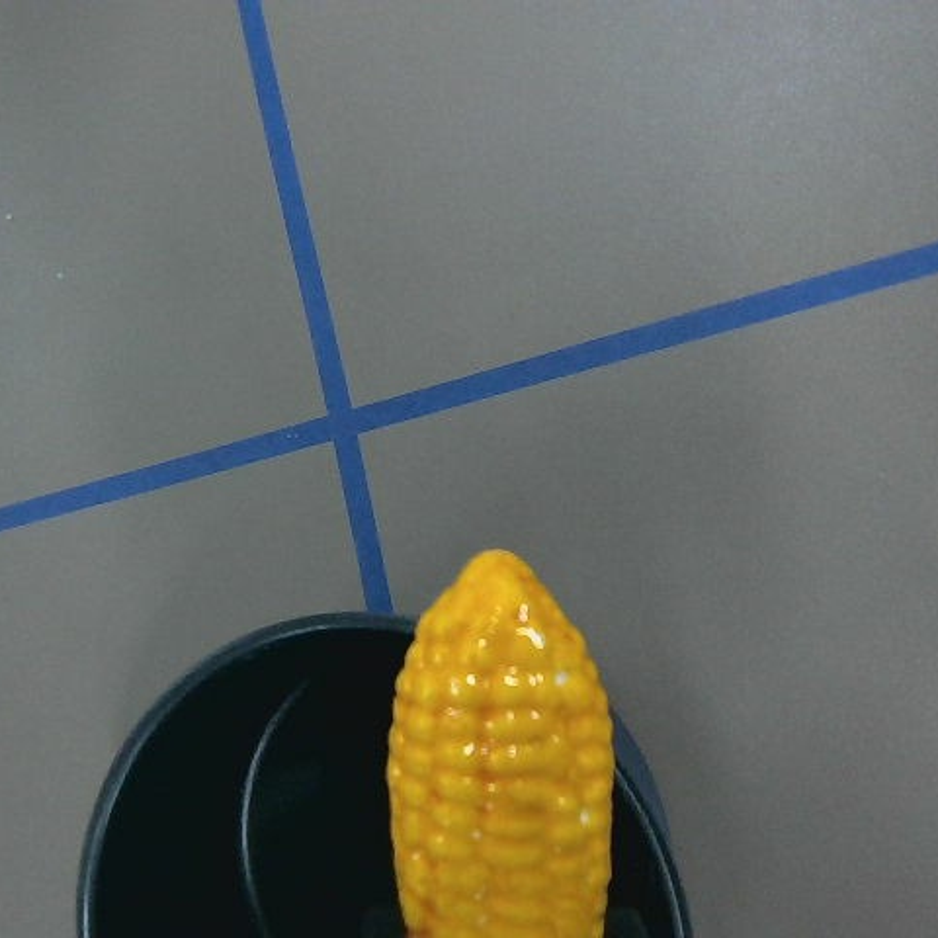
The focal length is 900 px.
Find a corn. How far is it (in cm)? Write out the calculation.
Location: (501, 770)
Opposite edges: (389, 744), (610, 744)
Size in pixels = 610 − 389 = 221 px
Real size ≈ 3.6 cm
Depth = focal length × real size / size in pixels = 900 × 3.6 / 221 = 14.7 cm
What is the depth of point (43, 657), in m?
0.376
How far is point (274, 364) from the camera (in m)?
0.359
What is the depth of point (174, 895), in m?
0.301
